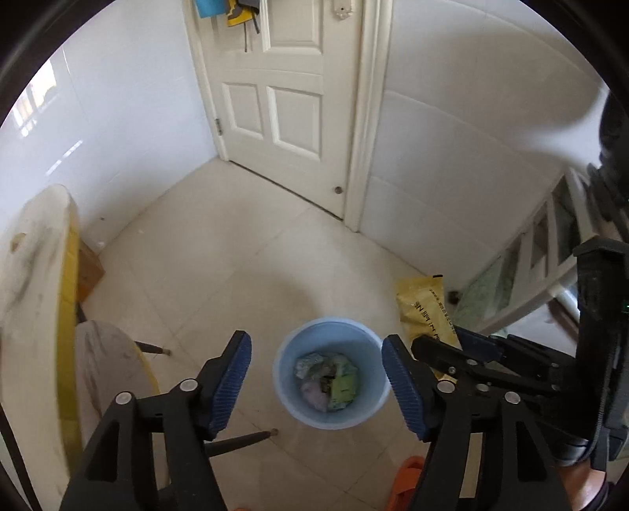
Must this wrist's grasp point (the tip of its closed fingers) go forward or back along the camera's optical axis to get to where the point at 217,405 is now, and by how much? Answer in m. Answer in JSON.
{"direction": "back", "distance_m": 0.062}

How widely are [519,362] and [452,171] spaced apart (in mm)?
599

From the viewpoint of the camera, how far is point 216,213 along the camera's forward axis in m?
1.081

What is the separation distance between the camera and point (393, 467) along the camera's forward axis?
22.97 inches

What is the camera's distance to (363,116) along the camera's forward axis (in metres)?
0.597

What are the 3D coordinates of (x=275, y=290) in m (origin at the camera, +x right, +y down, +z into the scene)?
(-0.155, 0.057, 0.893)

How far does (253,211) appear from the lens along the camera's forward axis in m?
1.088

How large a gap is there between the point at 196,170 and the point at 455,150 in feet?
4.433

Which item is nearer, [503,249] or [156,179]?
[503,249]

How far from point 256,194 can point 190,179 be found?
0.469 metres

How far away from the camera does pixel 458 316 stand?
2.332 feet

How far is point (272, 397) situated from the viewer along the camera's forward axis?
0.704 metres

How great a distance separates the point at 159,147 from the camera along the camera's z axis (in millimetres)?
988

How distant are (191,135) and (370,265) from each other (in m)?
1.180

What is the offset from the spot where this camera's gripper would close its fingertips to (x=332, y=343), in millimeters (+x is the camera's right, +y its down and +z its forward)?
(42, 169, 593)

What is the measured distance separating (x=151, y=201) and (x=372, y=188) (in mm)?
1170

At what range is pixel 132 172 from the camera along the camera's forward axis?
3.064 ft

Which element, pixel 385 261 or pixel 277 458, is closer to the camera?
pixel 277 458

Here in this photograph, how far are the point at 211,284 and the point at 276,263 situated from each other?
0.266 m

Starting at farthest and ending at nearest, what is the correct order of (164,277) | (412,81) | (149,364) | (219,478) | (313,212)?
1. (313,212)
2. (164,277)
3. (149,364)
4. (219,478)
5. (412,81)

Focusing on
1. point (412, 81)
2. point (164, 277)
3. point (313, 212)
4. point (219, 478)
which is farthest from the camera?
point (313, 212)

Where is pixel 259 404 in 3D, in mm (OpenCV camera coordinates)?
(-185, 406, 692)

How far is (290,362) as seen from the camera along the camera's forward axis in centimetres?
60.5

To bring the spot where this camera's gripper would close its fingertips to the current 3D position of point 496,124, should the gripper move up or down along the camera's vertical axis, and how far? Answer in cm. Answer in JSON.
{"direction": "up", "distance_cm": 36.8}

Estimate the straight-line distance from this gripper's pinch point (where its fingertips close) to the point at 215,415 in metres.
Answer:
0.074

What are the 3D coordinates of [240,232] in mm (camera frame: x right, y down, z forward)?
(-333, -180, 1025)

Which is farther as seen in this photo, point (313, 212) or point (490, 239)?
point (313, 212)
